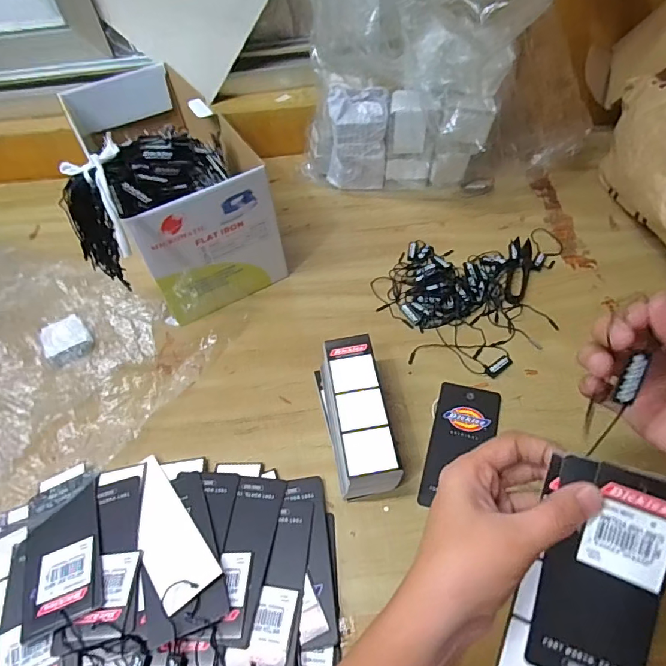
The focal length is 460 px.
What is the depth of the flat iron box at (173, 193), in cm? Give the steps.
Edge pixels: (115, 75), (216, 309)
Actual span ≈ 27.3 cm
Apparent span = √((216 - 115)² + (309 - 75)²) = 255 px
Depth = focal length × actual span / apparent span = 460 × 27.3 / 255 = 49.2 cm
